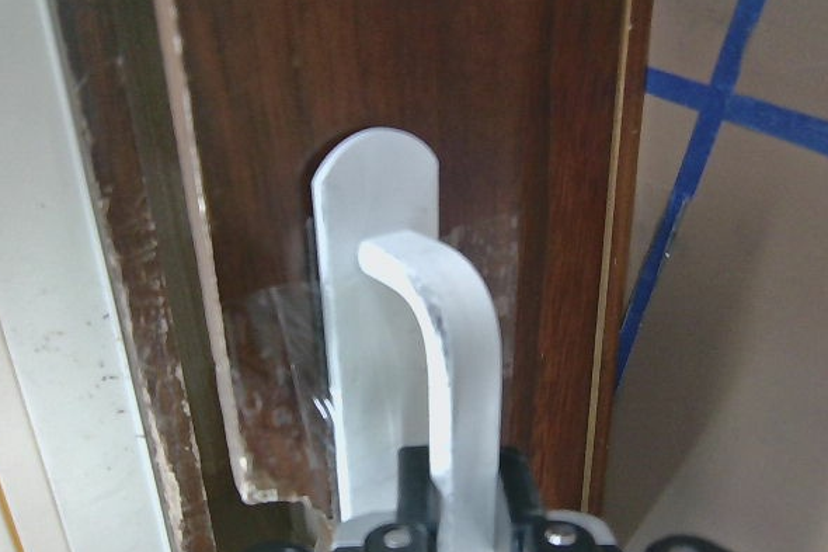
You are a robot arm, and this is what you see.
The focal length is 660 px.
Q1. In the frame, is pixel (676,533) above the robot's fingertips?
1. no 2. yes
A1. 1

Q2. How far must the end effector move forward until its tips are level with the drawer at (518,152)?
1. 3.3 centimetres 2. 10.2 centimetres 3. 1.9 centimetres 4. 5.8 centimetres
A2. 4

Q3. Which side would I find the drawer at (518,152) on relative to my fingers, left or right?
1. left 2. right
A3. 2

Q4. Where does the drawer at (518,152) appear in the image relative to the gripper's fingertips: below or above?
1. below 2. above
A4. 2

